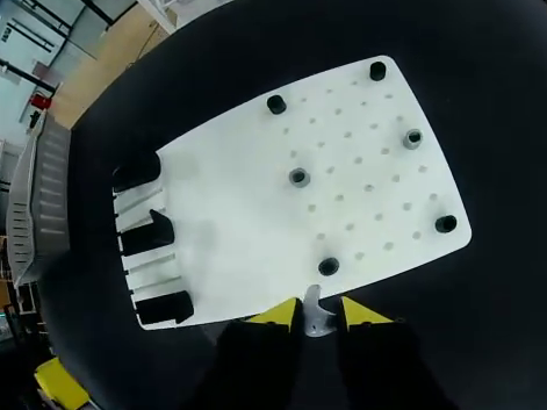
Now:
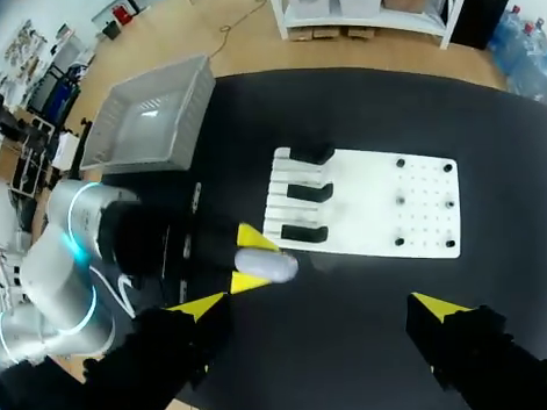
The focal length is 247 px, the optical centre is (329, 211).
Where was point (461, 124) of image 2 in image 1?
[378, 5]
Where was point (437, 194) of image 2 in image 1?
[376, 129]
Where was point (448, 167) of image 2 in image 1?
[379, 69]
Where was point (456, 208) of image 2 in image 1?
[430, 140]
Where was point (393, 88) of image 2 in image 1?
[248, 10]
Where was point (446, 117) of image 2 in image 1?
[347, 5]
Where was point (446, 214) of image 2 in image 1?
[413, 162]
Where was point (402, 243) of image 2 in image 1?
[336, 266]
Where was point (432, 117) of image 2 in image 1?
[322, 14]
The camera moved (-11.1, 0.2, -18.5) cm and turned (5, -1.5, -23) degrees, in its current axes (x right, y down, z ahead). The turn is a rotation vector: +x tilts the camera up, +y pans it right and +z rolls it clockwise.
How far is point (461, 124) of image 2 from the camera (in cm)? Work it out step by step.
Match in image 1: (378, 5)
Lens distortion: too large to triangulate
Depth ≈ 37.6 cm
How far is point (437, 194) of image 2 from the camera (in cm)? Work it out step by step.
Match in image 1: (376, 129)
Lens distortion: too large to triangulate
Depth ≈ 34.9 cm
